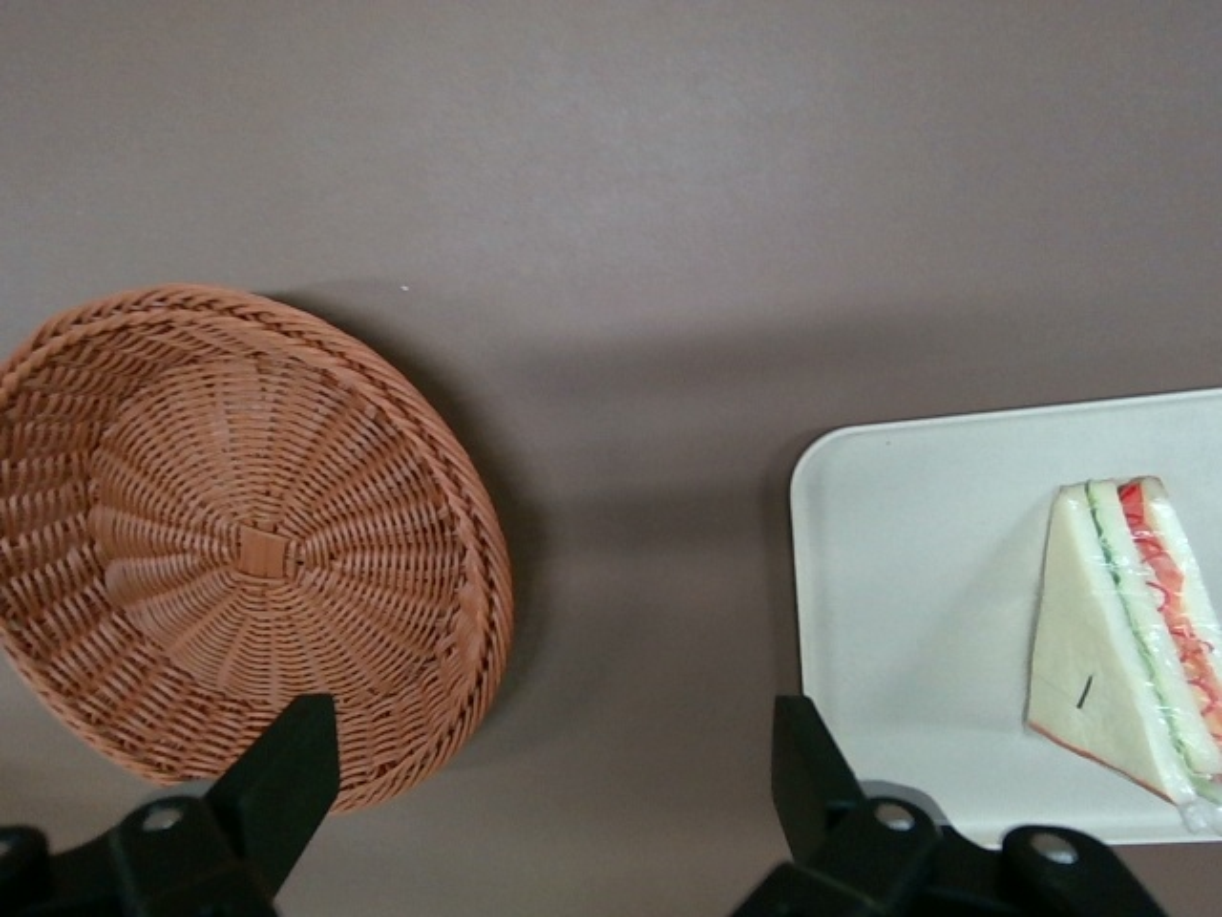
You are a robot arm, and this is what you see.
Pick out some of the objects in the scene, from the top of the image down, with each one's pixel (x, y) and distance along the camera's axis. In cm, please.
- brown wicker basket: [218, 509], 40.4 cm
- white tray: [919, 545], 39.2 cm
- wrapped sandwich: [1127, 652], 32.9 cm

